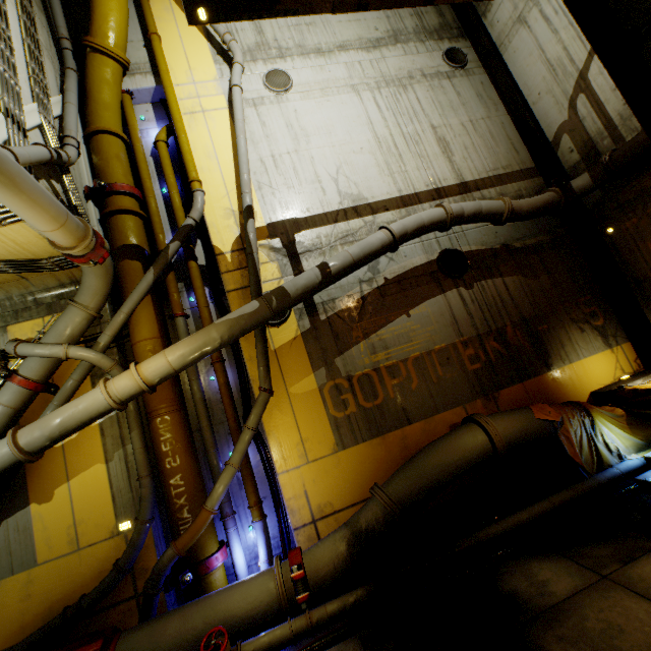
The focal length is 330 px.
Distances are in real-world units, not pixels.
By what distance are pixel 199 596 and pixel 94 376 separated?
451cm

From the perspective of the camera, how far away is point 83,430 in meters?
6.28

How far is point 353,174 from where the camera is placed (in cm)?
859

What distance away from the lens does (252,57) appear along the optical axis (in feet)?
29.9

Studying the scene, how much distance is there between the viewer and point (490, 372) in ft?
25.2

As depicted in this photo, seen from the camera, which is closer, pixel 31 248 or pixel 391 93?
pixel 31 248

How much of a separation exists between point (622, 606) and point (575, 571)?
71cm

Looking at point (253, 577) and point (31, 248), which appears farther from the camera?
point (31, 248)

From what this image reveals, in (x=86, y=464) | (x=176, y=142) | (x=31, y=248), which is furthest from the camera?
(x=176, y=142)

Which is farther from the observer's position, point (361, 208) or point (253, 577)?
point (361, 208)

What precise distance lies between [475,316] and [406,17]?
992cm

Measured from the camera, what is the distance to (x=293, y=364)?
7129mm

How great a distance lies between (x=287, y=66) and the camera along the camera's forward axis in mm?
9211

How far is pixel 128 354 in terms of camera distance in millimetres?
7156

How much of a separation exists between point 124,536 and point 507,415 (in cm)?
753

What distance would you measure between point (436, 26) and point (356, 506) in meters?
14.1

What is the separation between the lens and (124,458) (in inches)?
246

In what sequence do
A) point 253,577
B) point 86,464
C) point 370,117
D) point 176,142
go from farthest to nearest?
point 370,117 > point 176,142 > point 86,464 > point 253,577

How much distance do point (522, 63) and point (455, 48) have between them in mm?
2170

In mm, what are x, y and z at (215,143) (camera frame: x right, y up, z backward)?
(-2803, 4611, -8266)

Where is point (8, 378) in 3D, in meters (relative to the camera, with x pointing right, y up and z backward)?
(-5.48, -0.92, -5.63)

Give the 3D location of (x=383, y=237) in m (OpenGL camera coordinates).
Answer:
(1.23, 1.84, -6.82)

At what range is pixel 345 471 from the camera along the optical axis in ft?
22.0
